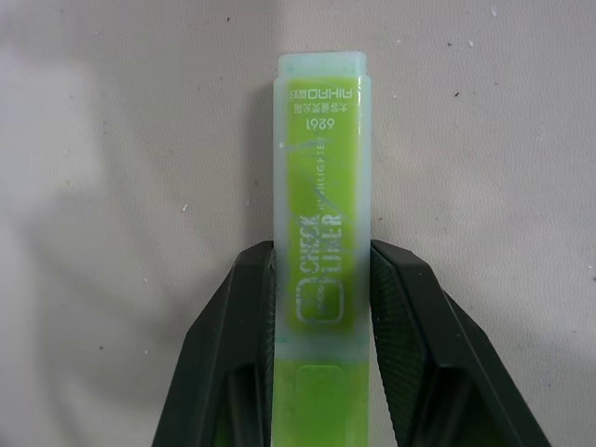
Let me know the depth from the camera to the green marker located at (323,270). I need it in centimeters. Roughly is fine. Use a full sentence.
Seen from the camera, the green marker located at (323,270) lies at a depth of 9 cm.
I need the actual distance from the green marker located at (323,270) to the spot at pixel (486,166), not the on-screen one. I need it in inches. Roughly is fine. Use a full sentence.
A string stretched from the green marker located at (323,270) to the spot at pixel (486,166) would measure 2 in.
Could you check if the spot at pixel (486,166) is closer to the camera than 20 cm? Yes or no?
yes
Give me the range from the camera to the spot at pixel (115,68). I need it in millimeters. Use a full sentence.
From the viewpoint of this photo, the spot at pixel (115,68) is 112 mm away.
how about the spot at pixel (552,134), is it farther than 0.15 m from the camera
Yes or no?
no
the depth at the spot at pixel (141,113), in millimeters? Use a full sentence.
From the lens, the spot at pixel (141,113) is about 111 mm away.
